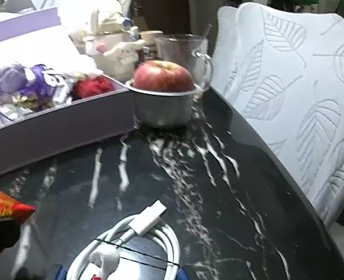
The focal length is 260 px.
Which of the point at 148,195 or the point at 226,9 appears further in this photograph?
the point at 226,9

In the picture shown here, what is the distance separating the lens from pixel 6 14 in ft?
1.932

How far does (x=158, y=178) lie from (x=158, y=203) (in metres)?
0.109

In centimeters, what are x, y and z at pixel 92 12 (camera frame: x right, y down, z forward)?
(-13.5, -25.6, 43.9)

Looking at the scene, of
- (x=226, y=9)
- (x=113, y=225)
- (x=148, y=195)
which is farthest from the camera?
(x=226, y=9)

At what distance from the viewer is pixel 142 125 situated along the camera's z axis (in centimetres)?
35.5

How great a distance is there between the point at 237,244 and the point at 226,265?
21 mm

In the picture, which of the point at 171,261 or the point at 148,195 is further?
the point at 148,195

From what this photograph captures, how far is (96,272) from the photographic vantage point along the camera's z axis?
0.325ft

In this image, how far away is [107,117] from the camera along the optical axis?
1.032ft

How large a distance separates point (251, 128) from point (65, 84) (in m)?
0.281

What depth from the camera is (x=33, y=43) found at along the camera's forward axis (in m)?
0.510

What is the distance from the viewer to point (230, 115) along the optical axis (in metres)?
0.394

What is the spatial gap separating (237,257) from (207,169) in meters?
0.110

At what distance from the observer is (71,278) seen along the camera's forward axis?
0.096 meters

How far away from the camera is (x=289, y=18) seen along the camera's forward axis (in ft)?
1.597

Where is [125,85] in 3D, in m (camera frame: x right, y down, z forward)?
(-0.059, -0.073, 0.333)
